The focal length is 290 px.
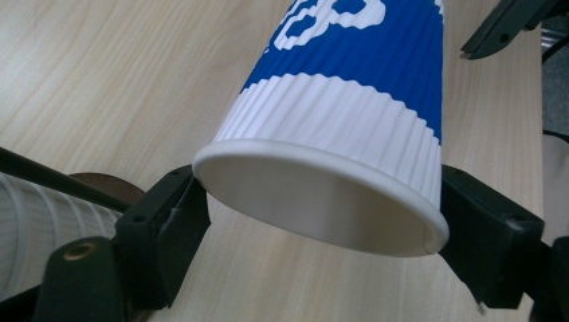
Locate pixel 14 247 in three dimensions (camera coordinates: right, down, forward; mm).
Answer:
(-84, 27, 90)

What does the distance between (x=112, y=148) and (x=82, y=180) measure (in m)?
0.030

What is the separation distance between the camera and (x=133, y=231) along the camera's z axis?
6.5cm

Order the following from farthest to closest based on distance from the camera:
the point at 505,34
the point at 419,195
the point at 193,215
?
the point at 505,34 → the point at 193,215 → the point at 419,195

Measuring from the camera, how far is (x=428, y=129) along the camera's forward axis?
0.064 meters

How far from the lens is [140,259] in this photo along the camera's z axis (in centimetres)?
6.7

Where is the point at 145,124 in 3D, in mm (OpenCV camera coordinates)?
(-100, -27, 208)

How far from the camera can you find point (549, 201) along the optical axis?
271 mm

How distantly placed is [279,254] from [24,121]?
0.203 meters

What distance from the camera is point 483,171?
0.671 feet

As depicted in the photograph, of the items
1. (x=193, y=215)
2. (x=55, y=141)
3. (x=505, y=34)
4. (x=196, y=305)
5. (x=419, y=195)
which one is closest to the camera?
(x=419, y=195)

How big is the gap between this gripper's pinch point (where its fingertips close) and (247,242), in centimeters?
8.8

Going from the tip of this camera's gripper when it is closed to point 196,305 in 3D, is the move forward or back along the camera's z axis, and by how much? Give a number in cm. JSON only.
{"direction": "forward", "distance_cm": 5.6}

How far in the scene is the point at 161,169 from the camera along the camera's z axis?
0.645ft

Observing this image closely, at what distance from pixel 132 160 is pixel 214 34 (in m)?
0.121

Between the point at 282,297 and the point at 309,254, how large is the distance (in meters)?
0.030

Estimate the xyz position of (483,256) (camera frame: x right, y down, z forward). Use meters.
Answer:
(0.044, 0.021, 0.063)

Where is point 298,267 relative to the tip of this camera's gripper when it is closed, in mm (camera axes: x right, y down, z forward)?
(-1, 58, 65)

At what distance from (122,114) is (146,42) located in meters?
0.067

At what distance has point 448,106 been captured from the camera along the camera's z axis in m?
0.223

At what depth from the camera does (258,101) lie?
0.062 m

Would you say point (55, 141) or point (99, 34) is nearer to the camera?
point (55, 141)

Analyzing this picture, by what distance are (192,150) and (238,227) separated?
6.2 centimetres

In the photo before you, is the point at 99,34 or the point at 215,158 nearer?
the point at 215,158

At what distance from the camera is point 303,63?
63 mm

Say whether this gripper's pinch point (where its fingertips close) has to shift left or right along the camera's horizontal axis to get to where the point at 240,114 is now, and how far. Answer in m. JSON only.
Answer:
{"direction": "left", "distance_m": 0.019}

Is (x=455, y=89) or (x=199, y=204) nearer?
(x=199, y=204)
